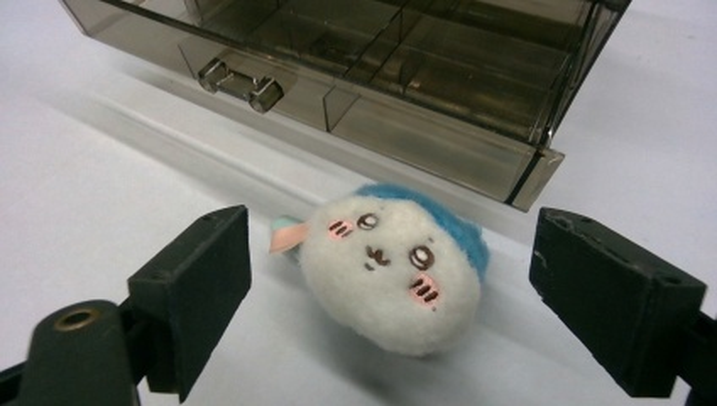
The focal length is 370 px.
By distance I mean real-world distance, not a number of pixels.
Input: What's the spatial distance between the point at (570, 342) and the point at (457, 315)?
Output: The distance of the point at (570, 342) from the point at (457, 315) is about 57 millimeters.
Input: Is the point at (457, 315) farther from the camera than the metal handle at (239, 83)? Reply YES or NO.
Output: NO
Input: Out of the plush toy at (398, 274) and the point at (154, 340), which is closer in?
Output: The plush toy at (398, 274) and the point at (154, 340) differ in depth, and the closer of them is the point at (154, 340).
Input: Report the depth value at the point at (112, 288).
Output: The range from the camera to the point at (112, 288) is 141 millimeters.
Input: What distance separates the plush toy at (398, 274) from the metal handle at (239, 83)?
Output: Going straight from the plush toy at (398, 274) to the metal handle at (239, 83) covers 94 millimeters.
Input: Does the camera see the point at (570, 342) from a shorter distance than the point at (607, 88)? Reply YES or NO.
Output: YES
